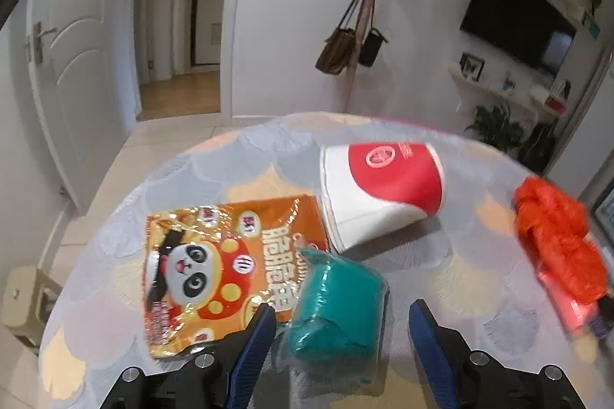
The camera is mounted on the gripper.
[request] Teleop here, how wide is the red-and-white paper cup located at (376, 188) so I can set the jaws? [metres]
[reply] The red-and-white paper cup located at (376, 188): about 0.077 metres.
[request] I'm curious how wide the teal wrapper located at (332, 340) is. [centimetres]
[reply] Looks like 4.2 centimetres.
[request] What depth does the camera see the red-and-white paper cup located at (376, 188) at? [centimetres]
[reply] I'd estimate 15.8 centimetres.
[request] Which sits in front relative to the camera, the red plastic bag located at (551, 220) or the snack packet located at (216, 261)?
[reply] The snack packet is closest.
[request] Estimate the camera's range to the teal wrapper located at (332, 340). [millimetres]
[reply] Depth: 112 millimetres.
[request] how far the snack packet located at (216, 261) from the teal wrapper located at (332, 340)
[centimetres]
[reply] Roughly 7.8 centimetres.
